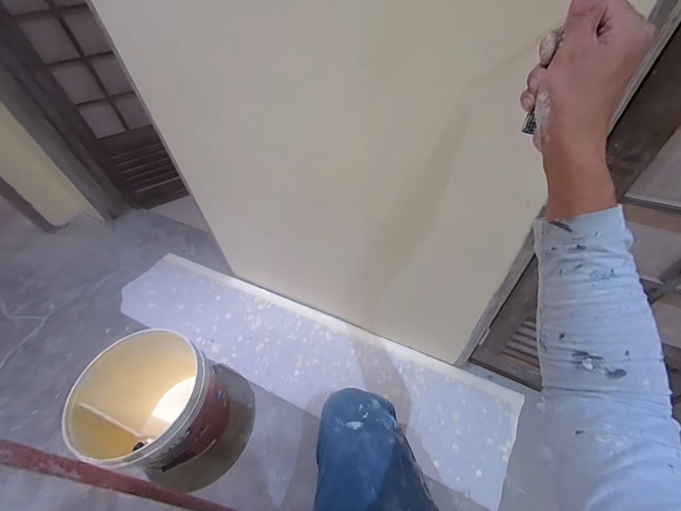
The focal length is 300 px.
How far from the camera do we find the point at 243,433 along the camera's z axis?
2.997 ft

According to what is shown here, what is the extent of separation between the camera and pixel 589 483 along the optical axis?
229mm

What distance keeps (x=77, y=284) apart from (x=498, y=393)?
1740 mm

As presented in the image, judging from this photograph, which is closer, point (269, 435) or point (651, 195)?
point (651, 195)

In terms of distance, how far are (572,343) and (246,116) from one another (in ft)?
3.03

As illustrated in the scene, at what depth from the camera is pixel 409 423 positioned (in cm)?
89.7

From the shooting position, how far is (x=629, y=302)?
0.27 metres

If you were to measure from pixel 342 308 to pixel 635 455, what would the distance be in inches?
32.49

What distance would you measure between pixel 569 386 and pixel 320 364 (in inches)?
32.57

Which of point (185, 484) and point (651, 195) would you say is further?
point (185, 484)

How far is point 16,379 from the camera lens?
1053 millimetres

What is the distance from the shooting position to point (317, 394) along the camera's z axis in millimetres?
965

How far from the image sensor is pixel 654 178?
1.397 feet

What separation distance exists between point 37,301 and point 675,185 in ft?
6.62

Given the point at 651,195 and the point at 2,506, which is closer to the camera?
the point at 651,195

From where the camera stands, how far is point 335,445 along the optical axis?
597 millimetres

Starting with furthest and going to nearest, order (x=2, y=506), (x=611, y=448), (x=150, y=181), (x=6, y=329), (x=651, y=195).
(x=150, y=181), (x=6, y=329), (x=2, y=506), (x=651, y=195), (x=611, y=448)

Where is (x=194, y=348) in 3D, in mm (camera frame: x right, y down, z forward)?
(-384, 243, 784)

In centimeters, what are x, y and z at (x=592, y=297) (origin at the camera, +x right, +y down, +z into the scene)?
(23.0, 3.9, 27.5)

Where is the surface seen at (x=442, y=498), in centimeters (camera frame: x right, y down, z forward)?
(26.3, 63.0, 77.7)

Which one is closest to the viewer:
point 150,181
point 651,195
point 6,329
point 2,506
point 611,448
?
point 611,448

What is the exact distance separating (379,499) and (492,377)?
64.2cm

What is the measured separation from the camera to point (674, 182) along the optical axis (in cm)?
41.9
